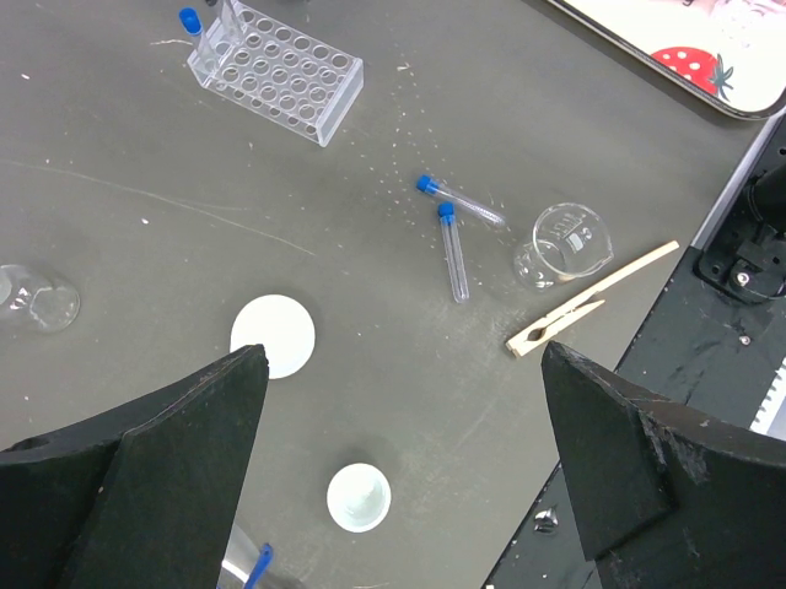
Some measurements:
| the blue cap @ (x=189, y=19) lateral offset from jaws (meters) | 0.16 left |
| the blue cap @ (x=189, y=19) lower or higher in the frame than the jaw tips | higher |
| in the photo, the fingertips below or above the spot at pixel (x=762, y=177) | below |
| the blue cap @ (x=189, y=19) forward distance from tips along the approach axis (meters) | 0.30 |
